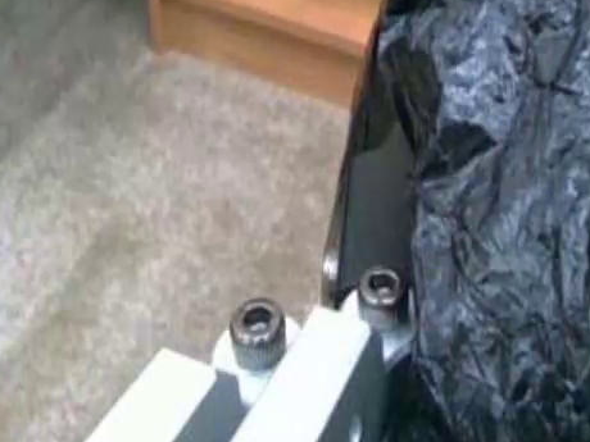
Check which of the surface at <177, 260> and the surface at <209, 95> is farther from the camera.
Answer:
surface at <209, 95>
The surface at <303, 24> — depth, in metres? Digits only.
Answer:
0.611
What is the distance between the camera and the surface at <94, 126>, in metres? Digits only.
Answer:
0.600
